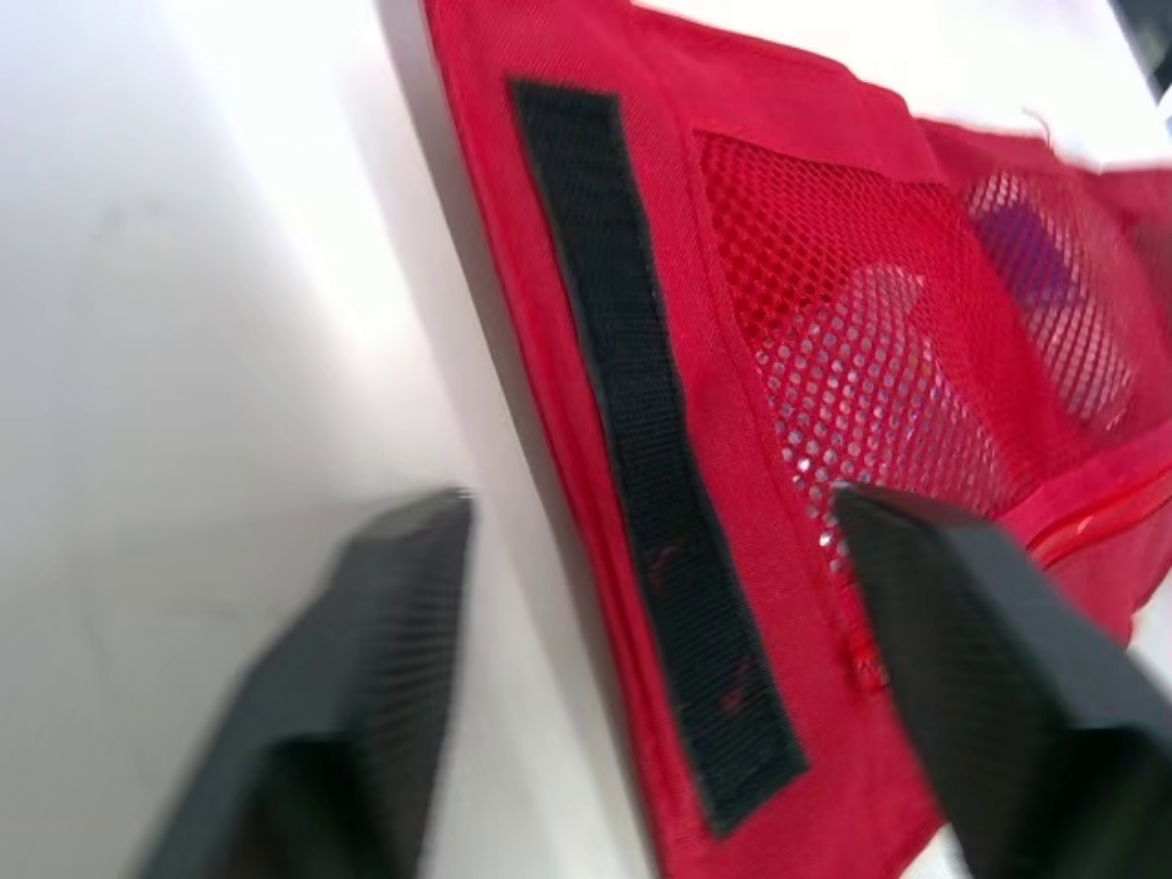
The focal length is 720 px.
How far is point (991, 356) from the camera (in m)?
0.18
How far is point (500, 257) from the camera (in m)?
0.11
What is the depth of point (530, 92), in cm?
11.2
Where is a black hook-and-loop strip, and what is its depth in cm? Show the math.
Position in the image: (652, 477)
Edges: (555, 87), (758, 806)
Apparent size = √((758 − 555)² + (806 − 87)²) = 747 px
Actual size ≈ 11.7 cm
Depth = focal length × actual size / apparent size = 720 × 11.7 / 747 = 11.3 cm
